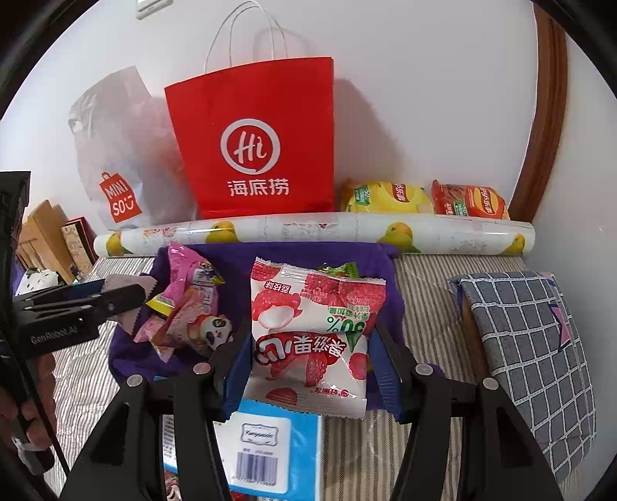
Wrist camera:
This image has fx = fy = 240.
Distance of the spot at pixel (295, 311) from camera < 20 centimeters?
Answer: yes
Checking: how far is the blue tissue pack at (269, 451) from my camera right now (centimeters)?
Answer: 12.8
What depth would a depth sensor at the camera report for the red-and-white lychee jelly packet at (312, 331) (centimeters)?
Answer: 9.9
Which has the larger distance to the camera, the spot at pixel (225, 147) or the spot at pixel (339, 202)?
Answer: spot at pixel (339, 202)
Estimate the distance between the camera and the spot at pixel (420, 86). (in centimeters)
Answer: 29.8
